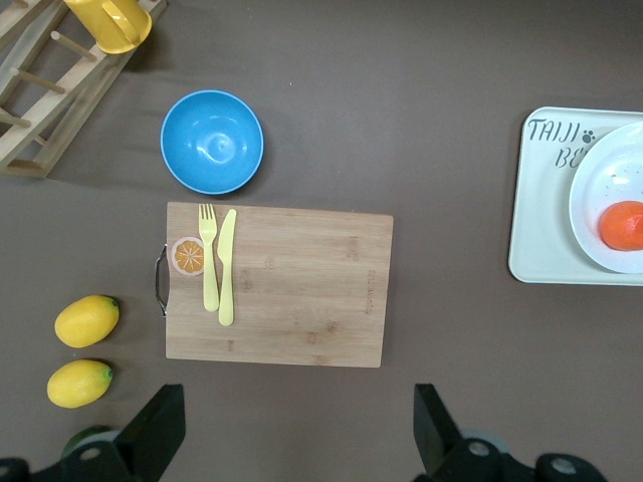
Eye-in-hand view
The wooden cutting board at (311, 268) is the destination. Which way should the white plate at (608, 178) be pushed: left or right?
left
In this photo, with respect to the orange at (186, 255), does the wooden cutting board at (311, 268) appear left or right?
right
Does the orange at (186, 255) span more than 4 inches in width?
no
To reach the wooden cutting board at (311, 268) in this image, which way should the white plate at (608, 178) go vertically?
down
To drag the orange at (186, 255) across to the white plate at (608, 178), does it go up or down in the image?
up
